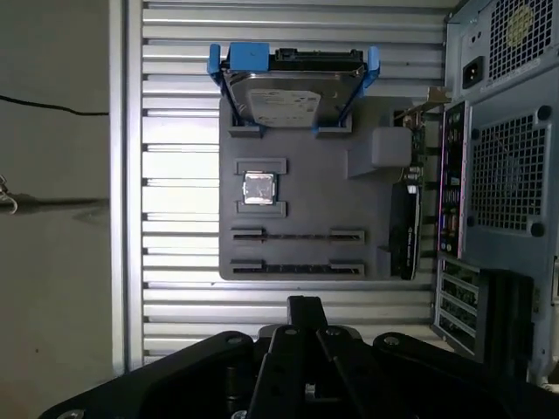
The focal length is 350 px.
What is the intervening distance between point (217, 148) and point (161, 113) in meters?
0.076

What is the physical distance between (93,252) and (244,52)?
1.193 m

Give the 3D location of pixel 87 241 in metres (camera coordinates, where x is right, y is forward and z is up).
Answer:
(-0.678, 1.208, -0.098)

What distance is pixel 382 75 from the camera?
1.277 feet

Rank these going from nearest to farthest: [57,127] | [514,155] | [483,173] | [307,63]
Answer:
[307,63], [514,155], [483,173], [57,127]

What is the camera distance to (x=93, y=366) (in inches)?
48.68

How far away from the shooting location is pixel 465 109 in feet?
1.103

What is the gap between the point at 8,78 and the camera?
117.2 centimetres

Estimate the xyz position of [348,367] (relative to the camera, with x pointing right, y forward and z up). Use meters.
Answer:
(0.018, 0.089, -0.040)

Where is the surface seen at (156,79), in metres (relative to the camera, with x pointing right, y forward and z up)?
(-0.140, 0.389, 0.152)

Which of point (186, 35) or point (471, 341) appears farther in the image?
point (186, 35)

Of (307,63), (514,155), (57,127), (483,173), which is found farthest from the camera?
(57,127)

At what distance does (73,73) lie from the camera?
116.6 cm

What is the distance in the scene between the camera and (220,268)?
1.279 ft

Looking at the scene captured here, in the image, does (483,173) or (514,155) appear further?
(483,173)

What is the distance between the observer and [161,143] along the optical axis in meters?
0.391

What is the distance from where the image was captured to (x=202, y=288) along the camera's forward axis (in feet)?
1.306

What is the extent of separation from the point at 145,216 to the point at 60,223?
101.8 cm

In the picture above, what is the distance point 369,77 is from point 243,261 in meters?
0.227

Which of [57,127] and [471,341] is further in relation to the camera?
[57,127]

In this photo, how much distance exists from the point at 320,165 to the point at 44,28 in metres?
1.288

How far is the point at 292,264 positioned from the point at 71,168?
110.3cm

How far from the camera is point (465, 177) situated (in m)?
0.337
